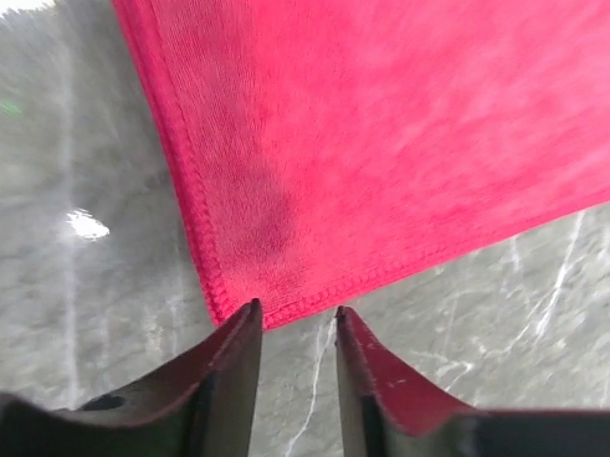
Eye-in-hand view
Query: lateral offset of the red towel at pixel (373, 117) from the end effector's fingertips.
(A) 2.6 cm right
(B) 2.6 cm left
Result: A
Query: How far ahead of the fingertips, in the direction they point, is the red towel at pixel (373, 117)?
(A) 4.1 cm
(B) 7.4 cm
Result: B
